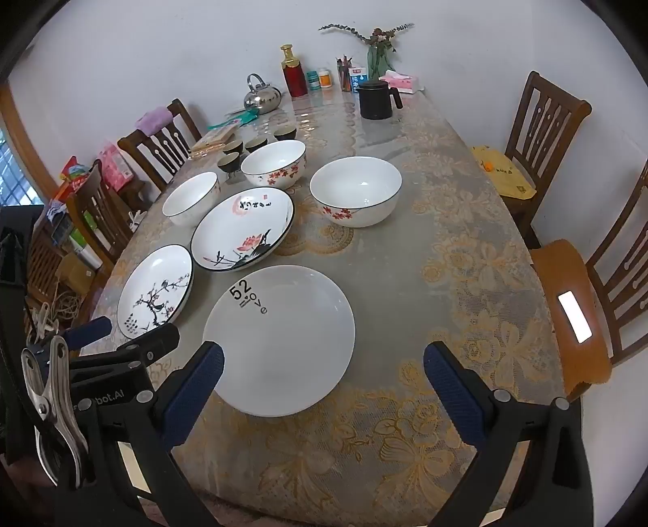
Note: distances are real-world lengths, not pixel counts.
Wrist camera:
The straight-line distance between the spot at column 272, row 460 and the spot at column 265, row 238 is 11.7 inches.
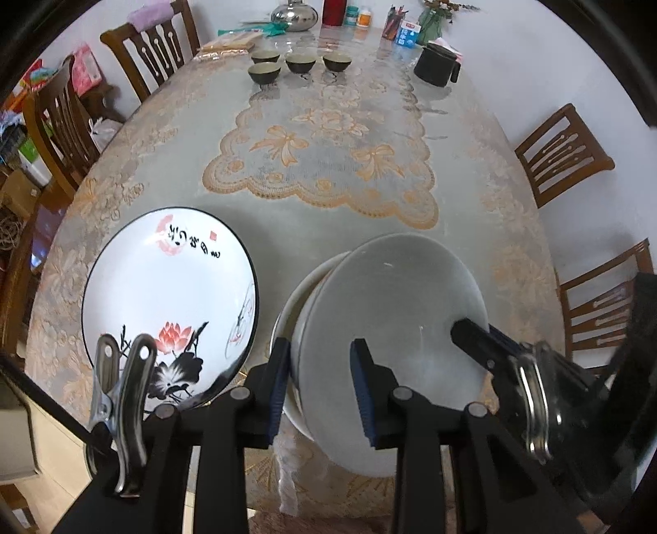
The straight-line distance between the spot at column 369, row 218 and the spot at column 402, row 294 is 5.8 inches.
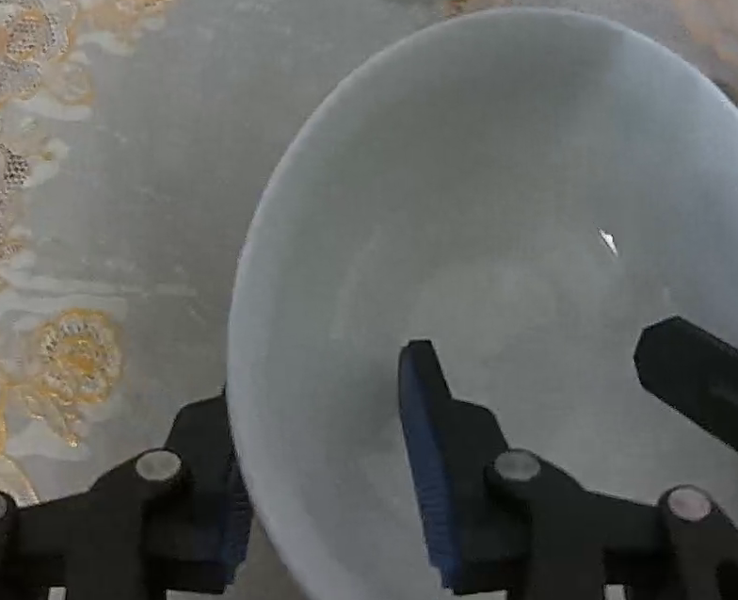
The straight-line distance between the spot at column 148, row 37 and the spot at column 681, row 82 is 6.0 inches.
